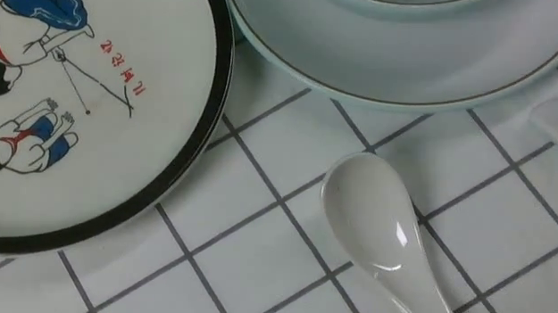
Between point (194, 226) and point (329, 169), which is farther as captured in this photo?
point (194, 226)

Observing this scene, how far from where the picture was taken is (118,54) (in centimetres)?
37.3

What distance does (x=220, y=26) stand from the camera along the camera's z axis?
0.361m

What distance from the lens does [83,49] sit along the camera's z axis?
0.374 meters

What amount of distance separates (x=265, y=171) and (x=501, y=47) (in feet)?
0.394

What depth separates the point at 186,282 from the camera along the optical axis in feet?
1.115

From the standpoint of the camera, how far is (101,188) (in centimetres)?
34.6

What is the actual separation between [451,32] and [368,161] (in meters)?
0.086

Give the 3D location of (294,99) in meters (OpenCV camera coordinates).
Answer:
(0.007, -0.026, 0.373)

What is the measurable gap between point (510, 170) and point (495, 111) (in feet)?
0.094

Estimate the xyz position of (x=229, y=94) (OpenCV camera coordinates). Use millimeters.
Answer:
(-23, -29, 373)

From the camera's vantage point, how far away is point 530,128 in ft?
1.214

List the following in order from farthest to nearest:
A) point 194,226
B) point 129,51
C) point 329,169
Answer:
1. point 129,51
2. point 194,226
3. point 329,169

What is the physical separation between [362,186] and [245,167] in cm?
5.6

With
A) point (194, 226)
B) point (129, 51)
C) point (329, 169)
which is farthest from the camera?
point (129, 51)

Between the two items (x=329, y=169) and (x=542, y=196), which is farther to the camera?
(x=542, y=196)

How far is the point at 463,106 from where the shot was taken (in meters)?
0.352

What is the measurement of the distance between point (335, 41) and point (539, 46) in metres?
0.089

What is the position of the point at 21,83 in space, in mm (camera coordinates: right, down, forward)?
(-119, -34, 367)

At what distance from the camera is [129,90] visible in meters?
0.366

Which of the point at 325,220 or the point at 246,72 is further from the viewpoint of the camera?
the point at 246,72

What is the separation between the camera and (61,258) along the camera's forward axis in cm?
34.2

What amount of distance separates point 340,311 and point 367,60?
0.378ft
